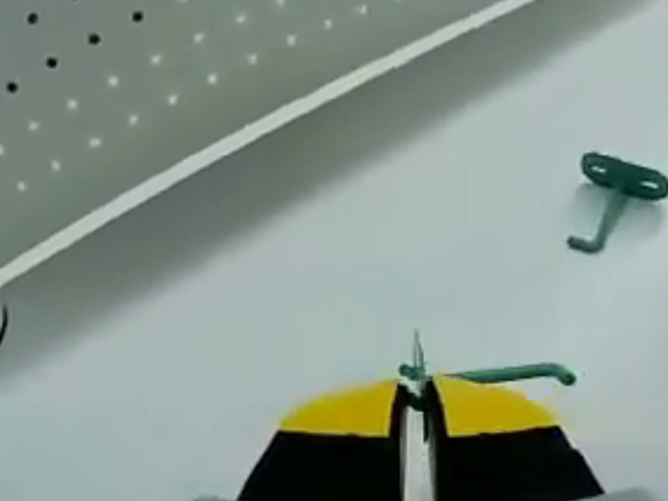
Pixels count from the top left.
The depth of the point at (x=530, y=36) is 30.9 cm.
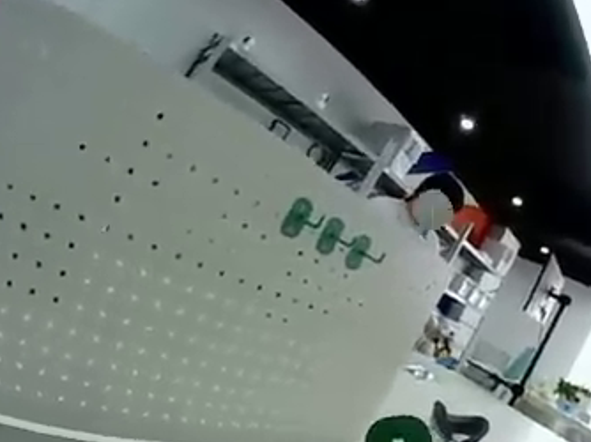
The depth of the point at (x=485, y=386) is 201.4 cm.
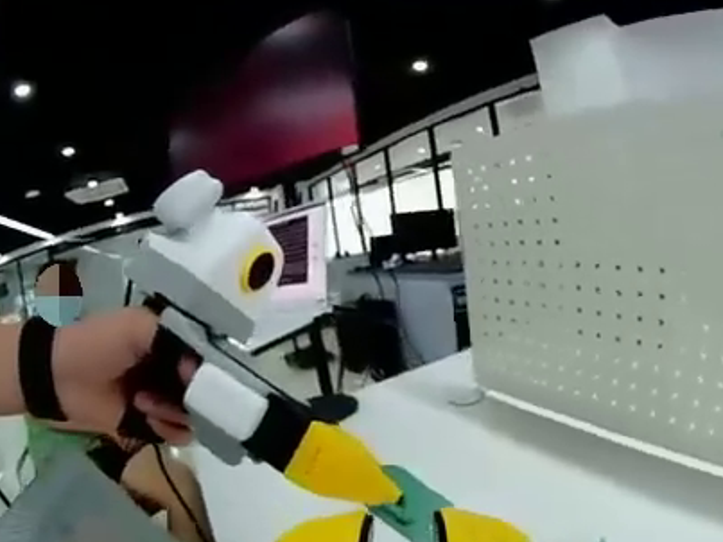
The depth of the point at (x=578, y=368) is 38.6 cm.
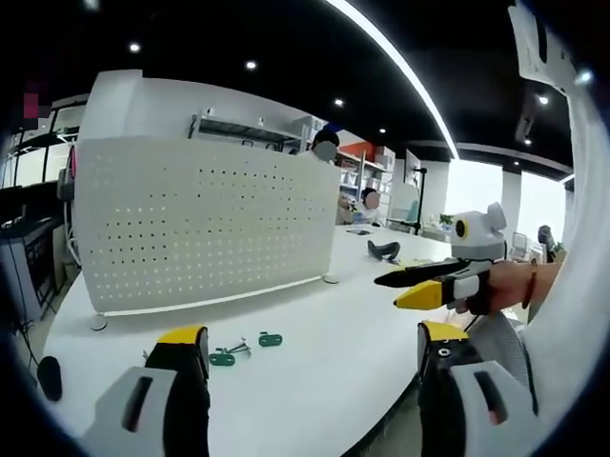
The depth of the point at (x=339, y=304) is 51.3 cm.
